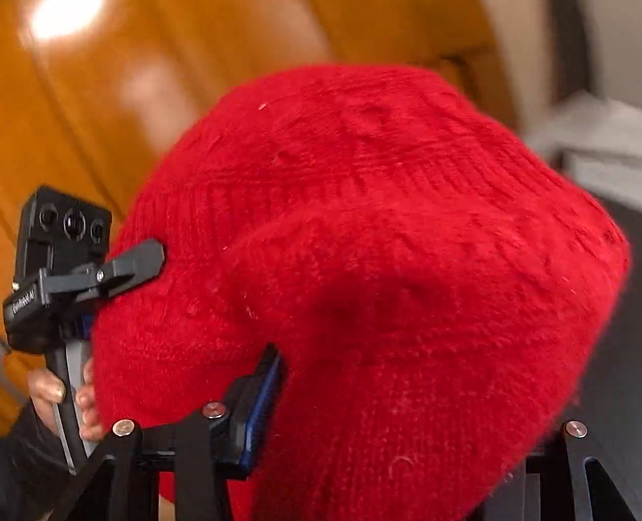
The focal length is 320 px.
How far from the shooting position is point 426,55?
87.9cm

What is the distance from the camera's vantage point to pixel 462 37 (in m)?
0.886

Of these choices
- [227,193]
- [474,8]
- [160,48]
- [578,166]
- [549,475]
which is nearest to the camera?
[549,475]

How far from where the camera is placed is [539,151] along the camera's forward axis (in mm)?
524

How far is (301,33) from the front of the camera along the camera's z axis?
0.754m

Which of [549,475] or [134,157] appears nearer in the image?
[549,475]

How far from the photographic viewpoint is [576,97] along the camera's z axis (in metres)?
0.569

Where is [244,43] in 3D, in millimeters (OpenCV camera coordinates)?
(-227, -606, 720)

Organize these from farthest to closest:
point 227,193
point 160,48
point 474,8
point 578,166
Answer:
point 474,8 → point 160,48 → point 578,166 → point 227,193

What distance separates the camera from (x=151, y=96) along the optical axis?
0.694 m

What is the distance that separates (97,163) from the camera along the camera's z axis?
2.324 feet

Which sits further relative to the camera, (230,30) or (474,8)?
(474,8)

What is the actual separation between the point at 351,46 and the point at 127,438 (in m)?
1.033

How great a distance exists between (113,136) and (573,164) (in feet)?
3.667

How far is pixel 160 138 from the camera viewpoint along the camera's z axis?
0.749 metres

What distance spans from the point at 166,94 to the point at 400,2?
80.4cm

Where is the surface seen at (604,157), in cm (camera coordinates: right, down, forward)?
(54.4, -20.7, 40.6)

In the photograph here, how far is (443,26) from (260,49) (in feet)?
2.186

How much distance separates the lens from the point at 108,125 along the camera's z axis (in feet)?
2.222

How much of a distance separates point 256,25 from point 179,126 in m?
0.361

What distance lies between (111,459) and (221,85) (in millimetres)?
900

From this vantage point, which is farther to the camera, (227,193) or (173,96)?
(173,96)

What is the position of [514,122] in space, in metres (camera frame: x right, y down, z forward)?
(0.825, -0.609, 1.093)
